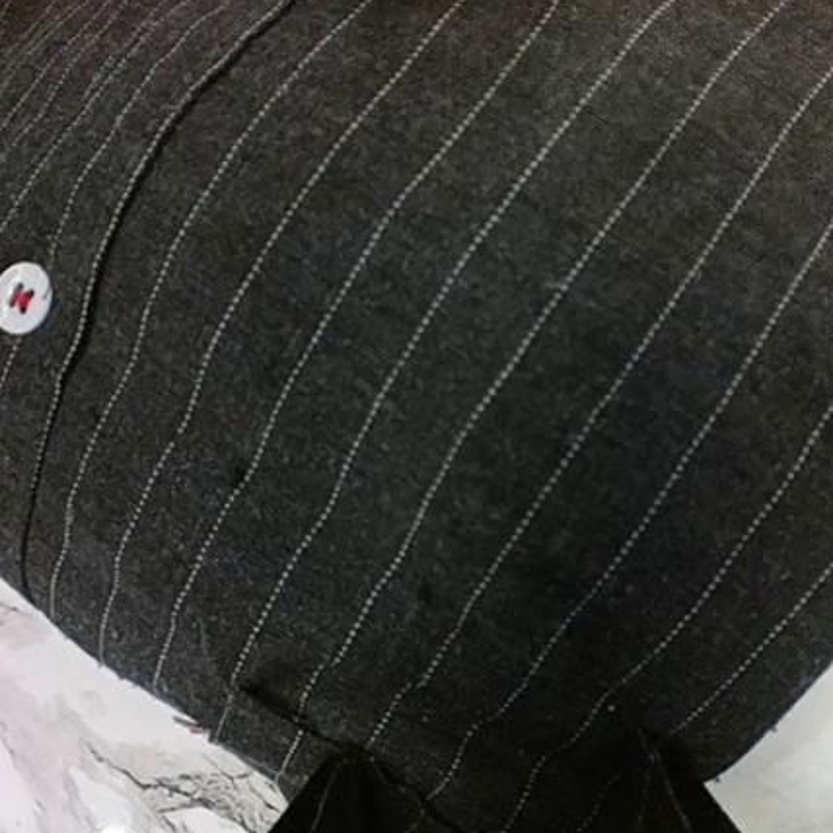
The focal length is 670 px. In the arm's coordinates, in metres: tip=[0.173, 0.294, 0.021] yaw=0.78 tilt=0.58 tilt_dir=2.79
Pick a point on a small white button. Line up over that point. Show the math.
Small white button: at (14, 296)
Going straight down, the gripper lands at: (496, 782)
Error right in the picture ≈ -0.090 m
Error up in the picture ≈ 0.084 m
Picture right, in the arm's axes = (cos(yaw), sin(yaw)) = (cos(0.78), sin(0.78)) = (0.711, 0.703)
Picture up, in the arm's axes = (-sin(yaw), cos(yaw)) = (-0.703, 0.711)
Move = error right × picture right + error up × picture up = -0.090 × (0.711, 0.703) + 0.084 × (-0.703, 0.711) = (-0.123, -0.004) m
Goal = tip + move = (0.173, 0.294) + (-0.123, -0.004) = (0.050, 0.290) m
Distance to move = √((-0.123)² + (-0.004)²) = 0.123 m
Lined up already (within 0.02 m)? 0.123 ≥ 0.02, so no
